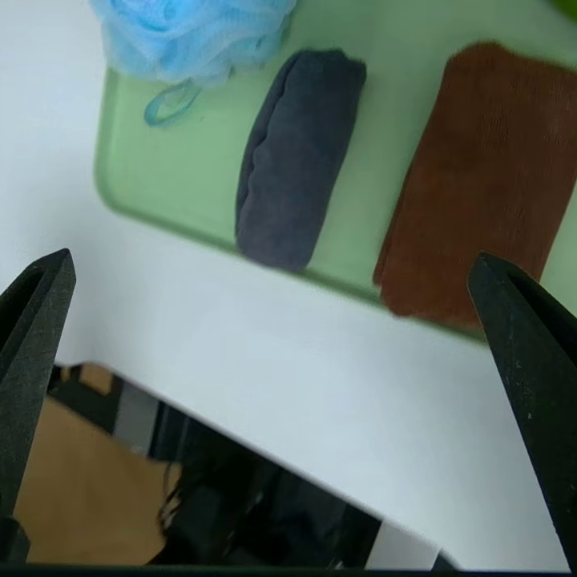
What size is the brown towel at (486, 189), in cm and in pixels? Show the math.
True size ≈ 13.2 cm
Opposite edges: (441, 322), (532, 59)
Apparent size = √((532 - 441)² + (322 - 59)²) = 278 px
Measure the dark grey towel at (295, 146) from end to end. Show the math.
True size ≈ 12.5 cm
Opposite edges: (259, 261), (327, 51)
Apparent size = √((327 - 259)² + (261 - 51)²) = 221 px
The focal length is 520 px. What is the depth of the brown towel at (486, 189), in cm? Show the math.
Distance = focal length · true size / apparent size = 520 · 13.2 / 278 = 24.7 cm
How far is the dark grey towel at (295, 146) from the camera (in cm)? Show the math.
Distance = focal length · true size / apparent size = 520 · 12.5 / 221 = 29.4 cm
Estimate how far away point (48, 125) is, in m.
0.46
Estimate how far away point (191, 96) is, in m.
0.39
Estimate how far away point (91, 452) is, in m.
1.39
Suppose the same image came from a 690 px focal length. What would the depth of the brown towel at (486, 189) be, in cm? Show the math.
Distance = focal length · true size / apparent size = 690 · 13.2 / 278 = 32.8 cm
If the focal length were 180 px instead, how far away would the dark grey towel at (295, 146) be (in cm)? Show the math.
Distance = focal length · true size / apparent size = 180 · 12.5 / 221 = 10.2 cm
